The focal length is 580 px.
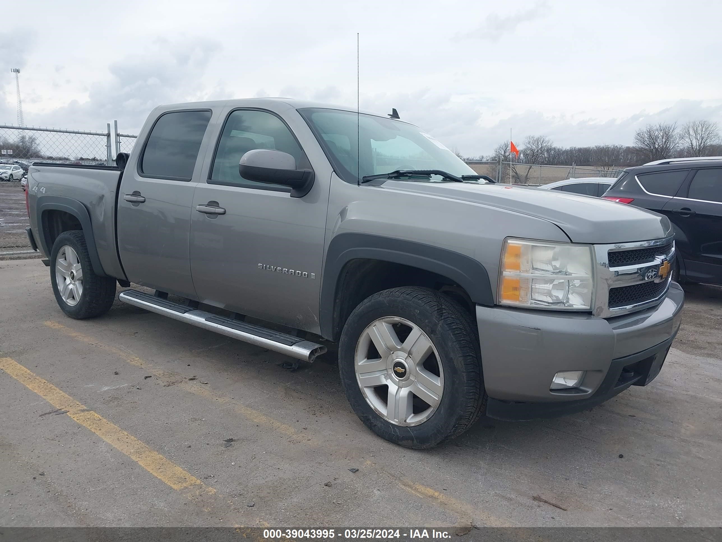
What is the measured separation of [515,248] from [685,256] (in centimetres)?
501

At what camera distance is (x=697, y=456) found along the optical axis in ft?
10.1

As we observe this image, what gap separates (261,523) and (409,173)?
215 cm

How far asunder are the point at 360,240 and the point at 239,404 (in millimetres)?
1375

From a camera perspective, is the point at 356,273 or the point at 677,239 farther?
the point at 677,239

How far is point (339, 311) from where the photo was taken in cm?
335

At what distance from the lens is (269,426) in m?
3.34

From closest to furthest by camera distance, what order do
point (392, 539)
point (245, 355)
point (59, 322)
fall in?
point (392, 539)
point (245, 355)
point (59, 322)

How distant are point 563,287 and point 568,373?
0.40 metres

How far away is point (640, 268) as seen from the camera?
113 inches

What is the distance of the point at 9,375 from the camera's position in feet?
13.3

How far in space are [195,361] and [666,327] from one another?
10.6 ft

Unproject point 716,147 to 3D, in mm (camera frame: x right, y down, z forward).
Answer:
(19452, -6724, 31625)

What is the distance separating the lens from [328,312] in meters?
3.36

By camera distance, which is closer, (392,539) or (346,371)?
(392,539)

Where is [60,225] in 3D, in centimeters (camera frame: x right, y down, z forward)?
(-297, -45, 571)

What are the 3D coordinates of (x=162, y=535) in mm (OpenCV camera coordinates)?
(-801, 1069, 2334)

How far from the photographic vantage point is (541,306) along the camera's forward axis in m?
2.61

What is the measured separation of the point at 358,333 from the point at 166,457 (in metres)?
1.18

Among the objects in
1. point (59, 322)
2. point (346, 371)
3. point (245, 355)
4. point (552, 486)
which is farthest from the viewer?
point (59, 322)

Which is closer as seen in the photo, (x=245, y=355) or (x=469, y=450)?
(x=469, y=450)

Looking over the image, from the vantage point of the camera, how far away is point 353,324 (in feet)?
10.5

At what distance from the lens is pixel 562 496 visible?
2684mm
